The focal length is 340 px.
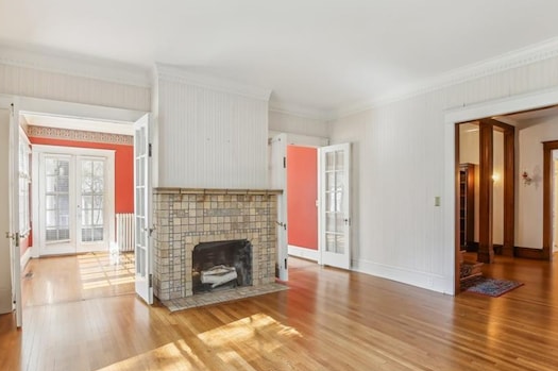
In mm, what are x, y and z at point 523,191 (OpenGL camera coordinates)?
(5120, -142, -7146)

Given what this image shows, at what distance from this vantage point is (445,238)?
174 inches

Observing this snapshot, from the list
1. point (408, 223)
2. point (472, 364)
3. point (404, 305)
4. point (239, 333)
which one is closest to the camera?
point (472, 364)

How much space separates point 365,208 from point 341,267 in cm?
111

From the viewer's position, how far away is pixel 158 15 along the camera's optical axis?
3127 mm

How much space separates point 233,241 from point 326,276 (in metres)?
1.65

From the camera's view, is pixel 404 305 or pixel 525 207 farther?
pixel 525 207

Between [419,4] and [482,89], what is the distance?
182 centimetres

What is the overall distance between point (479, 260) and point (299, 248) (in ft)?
11.7

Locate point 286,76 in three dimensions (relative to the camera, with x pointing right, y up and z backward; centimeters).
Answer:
(10, 144, -460)

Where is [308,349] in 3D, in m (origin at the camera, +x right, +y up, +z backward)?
(0.25, -1.36, -2.78)

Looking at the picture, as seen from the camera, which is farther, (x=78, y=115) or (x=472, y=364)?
(x=78, y=115)

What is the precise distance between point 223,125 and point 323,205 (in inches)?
99.4

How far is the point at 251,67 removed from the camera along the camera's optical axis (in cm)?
429

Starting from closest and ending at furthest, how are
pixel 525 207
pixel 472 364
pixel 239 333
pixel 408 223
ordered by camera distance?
pixel 472 364, pixel 239 333, pixel 408 223, pixel 525 207

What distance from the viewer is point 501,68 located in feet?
13.1

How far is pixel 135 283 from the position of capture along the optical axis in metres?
4.66

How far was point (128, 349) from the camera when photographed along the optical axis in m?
2.80

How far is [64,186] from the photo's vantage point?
7.57 m

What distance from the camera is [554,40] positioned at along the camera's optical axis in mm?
3547

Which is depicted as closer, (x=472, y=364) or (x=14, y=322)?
(x=472, y=364)

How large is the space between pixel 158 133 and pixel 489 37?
3.79 metres

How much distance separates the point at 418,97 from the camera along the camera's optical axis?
4.89 m
